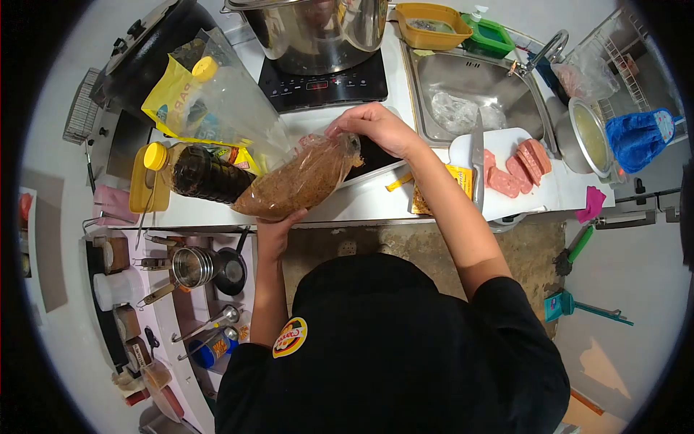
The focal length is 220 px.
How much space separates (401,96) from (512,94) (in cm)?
44.4

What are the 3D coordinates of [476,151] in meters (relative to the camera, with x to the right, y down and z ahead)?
(0.257, -0.132, 0.416)

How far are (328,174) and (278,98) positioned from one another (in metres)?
0.466

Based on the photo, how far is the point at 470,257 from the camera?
0.948ft

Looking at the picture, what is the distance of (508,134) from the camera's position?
431mm

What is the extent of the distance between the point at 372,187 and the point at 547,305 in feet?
5.861

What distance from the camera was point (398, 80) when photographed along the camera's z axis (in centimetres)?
45.9

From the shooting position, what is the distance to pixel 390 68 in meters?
0.462

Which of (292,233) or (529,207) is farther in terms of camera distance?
(292,233)

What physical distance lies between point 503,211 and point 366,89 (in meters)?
0.433

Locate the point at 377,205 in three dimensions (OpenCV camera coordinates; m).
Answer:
(0.040, -0.015, 0.434)

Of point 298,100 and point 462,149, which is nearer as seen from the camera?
point 462,149

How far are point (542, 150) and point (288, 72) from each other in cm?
61.0

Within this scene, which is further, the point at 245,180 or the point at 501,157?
the point at 501,157

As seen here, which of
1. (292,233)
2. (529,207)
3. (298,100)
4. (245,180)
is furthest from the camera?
(292,233)

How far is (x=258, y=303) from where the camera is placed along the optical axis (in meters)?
0.341

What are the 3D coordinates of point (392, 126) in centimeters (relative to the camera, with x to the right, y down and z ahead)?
(4.8, -11.5, 27.9)

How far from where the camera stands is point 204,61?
181mm

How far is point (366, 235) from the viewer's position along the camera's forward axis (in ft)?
4.276

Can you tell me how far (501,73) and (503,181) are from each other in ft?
1.383

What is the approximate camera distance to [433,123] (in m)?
0.463

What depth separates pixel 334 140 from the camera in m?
0.313

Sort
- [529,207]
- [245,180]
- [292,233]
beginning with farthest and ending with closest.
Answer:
[292,233] → [529,207] → [245,180]
